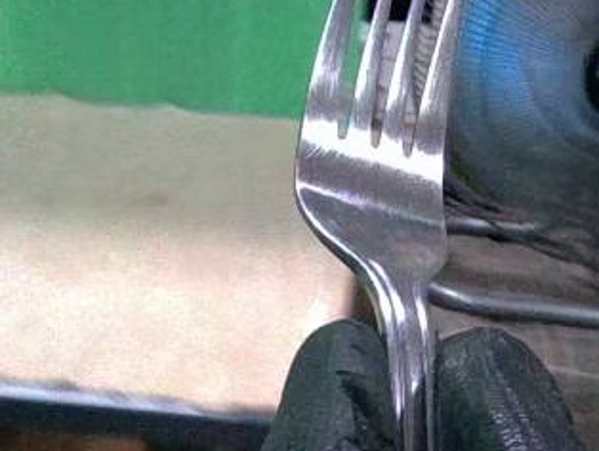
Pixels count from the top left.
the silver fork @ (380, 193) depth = 126 millimeters
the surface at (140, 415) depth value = 287 millimeters
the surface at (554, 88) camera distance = 786 millimeters
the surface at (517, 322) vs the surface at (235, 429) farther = the surface at (517, 322)
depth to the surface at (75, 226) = 423 millimeters
